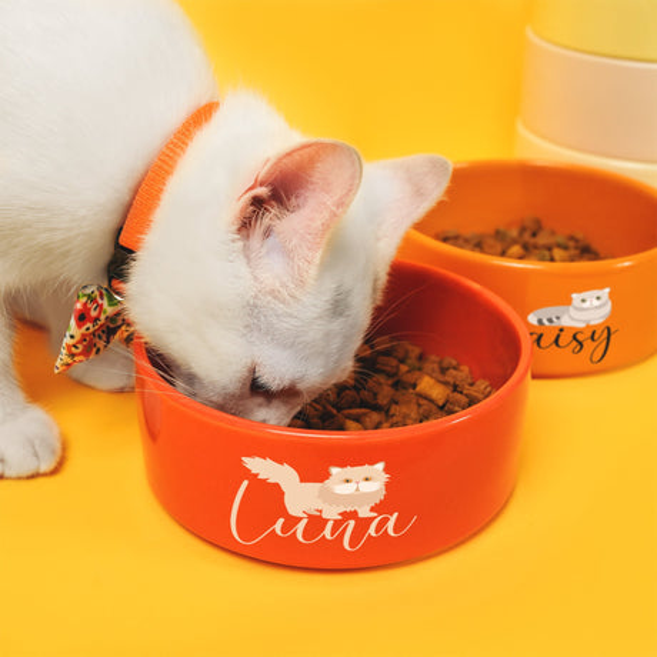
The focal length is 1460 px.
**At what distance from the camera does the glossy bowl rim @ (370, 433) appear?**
approximately 500 millimetres

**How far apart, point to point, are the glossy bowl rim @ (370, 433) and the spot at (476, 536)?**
approximately 79 millimetres

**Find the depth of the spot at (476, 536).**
approximately 551 millimetres

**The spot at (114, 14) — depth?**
approximately 568 millimetres

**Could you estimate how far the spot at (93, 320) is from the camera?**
approximately 577 millimetres

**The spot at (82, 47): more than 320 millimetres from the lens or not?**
yep

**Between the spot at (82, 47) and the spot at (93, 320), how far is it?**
approximately 106 millimetres

